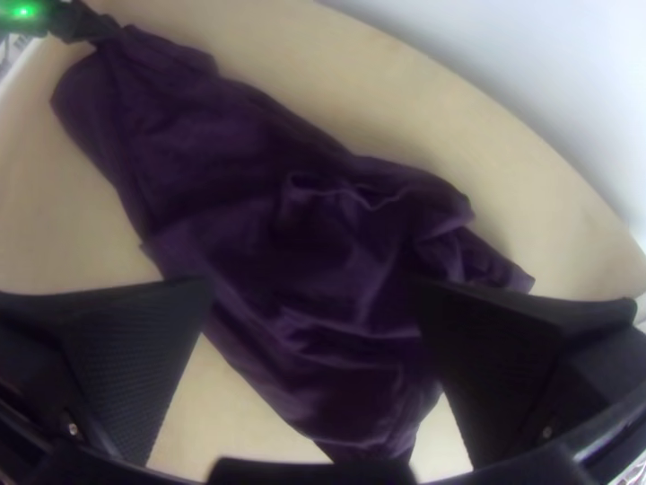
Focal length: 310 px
Input: I'd like to know which is nearer the camera: the rumpled cloth @ (242, 180) or the point at (462, 374).
Output: the point at (462, 374)
Input: If you measured from the camera, how much farther would the point at (210, 51) be than the point at (506, 302)? Roughly is fine.
Output: 9 inches
Input: Is the point at (155, 23) farther from the camera than the point at (140, 386), or is it the other way around?
Output: the point at (155, 23)
Input: Which is at a greater distance from the camera, the point at (181, 404) or the point at (413, 436)?
Output: the point at (181, 404)
Input: Please estimate how far the point at (506, 302) lies from the rumpled cloth @ (242, 180). Roughly is fine.
Output: 8 inches
Input: Distance between the point at (210, 51) and the point at (413, 436) please
Roughly is fine.
Output: 16 inches
